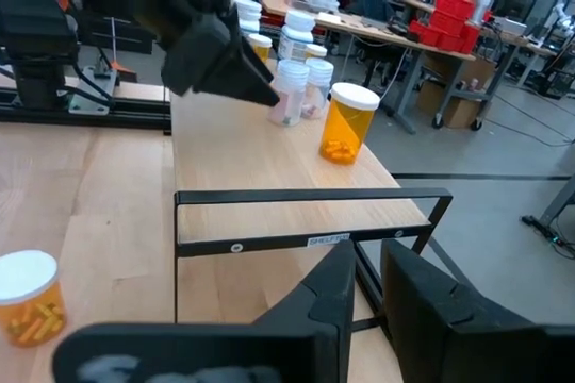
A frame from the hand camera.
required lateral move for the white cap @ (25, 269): left
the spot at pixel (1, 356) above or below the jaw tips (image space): below
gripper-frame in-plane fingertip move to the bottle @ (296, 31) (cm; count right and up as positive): [-6.0, 9.8]
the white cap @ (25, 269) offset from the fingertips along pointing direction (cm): 11.9
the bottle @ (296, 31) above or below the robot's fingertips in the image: above
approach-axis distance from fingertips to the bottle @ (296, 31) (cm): 41.9
